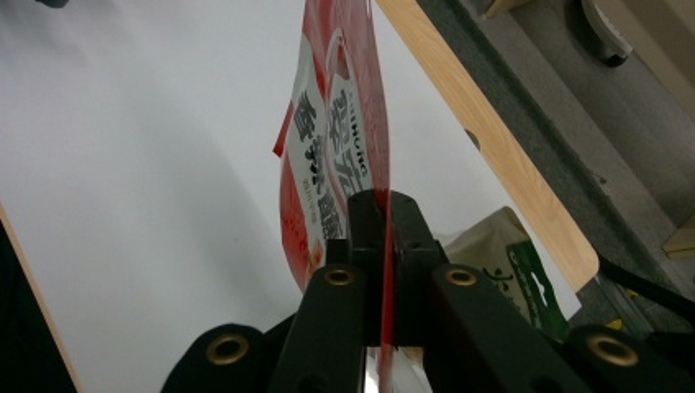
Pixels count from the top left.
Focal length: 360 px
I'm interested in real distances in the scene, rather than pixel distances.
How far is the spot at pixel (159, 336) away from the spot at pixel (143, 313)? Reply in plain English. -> ~2.6 cm
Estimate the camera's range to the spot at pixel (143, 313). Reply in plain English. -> Estimated at 32.1 cm.
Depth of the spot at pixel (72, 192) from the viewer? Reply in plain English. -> Close to 34.0 cm.
